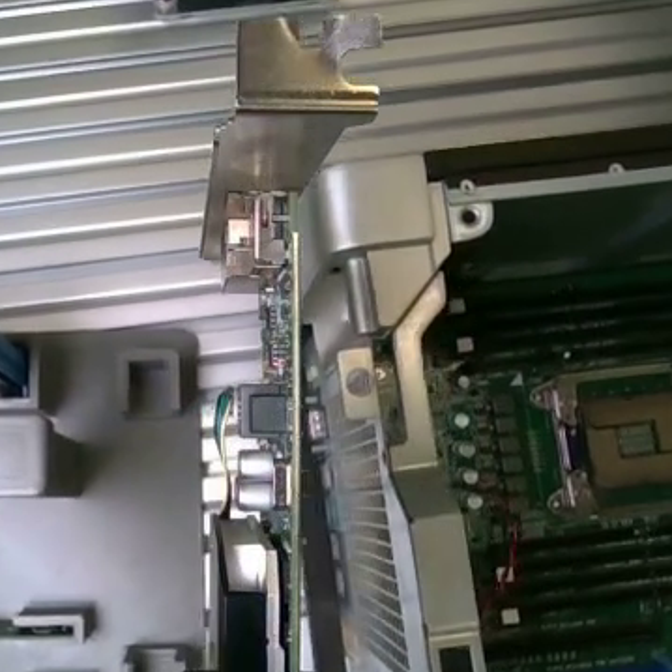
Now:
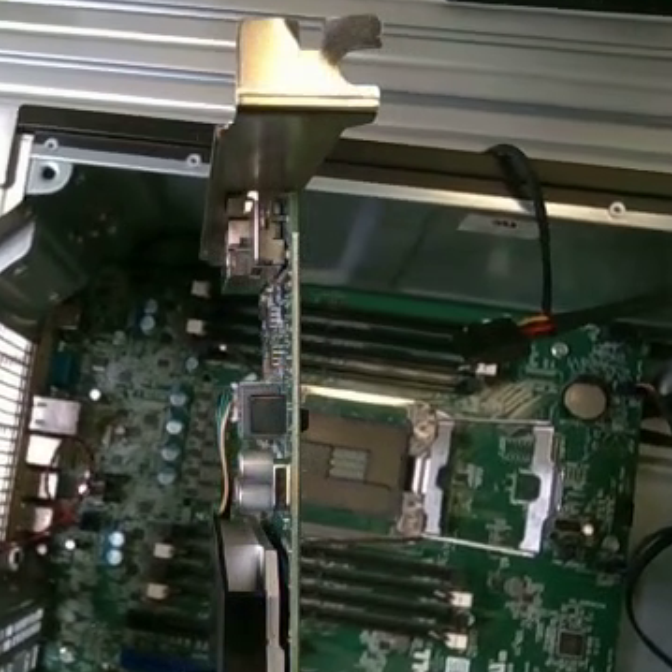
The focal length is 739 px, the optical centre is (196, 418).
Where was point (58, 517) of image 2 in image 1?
hidden
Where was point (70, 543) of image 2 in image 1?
hidden
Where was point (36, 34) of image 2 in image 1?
[173, 92]
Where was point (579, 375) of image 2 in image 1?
out of view
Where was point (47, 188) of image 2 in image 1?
[473, 232]
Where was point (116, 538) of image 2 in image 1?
hidden
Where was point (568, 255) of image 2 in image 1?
out of view
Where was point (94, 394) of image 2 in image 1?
hidden
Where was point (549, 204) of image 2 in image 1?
out of view
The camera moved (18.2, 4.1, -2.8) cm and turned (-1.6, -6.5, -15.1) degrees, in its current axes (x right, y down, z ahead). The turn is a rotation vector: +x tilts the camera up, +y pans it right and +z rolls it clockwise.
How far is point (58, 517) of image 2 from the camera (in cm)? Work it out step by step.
Same point in image 1: hidden, so can't triangulate
Depth by eye ≈ 39.0 cm
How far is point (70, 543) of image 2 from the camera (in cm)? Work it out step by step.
Same point in image 1: hidden, so can't triangulate
Depth by eye ≈ 38.3 cm
